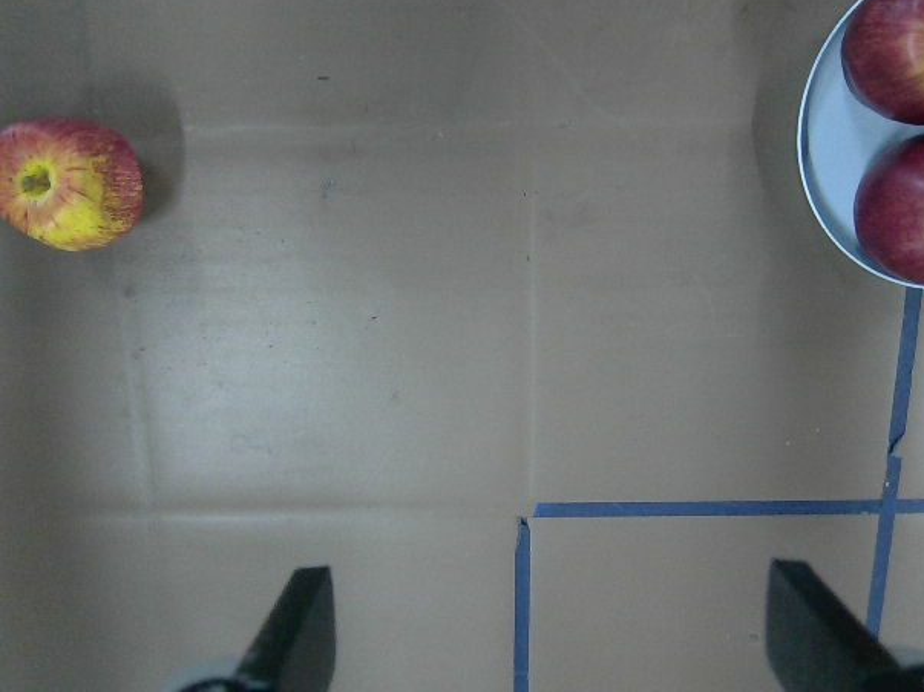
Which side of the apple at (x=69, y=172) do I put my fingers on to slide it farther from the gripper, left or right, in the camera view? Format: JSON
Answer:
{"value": "right"}
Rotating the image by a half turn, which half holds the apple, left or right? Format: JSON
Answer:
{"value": "right"}
